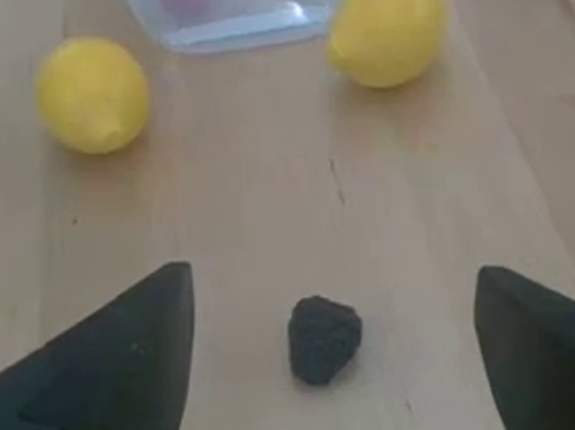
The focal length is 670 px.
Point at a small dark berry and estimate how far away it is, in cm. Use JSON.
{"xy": [323, 339], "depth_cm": 20.7}
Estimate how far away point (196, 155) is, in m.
0.271
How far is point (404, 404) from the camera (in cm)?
20.5
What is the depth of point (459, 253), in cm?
23.5
